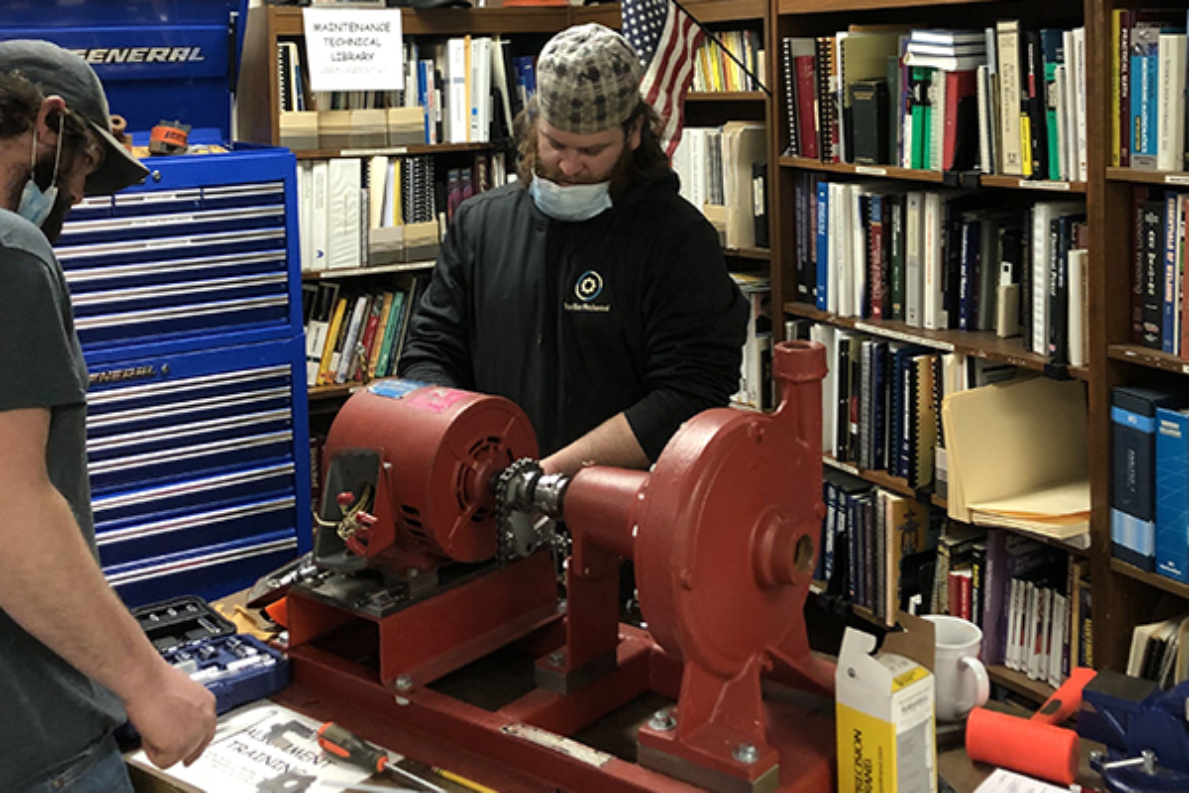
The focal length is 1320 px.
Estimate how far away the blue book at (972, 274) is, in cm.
298.0
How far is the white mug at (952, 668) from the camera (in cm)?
153.3
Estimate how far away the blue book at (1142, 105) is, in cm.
239.1
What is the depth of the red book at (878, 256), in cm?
319.5
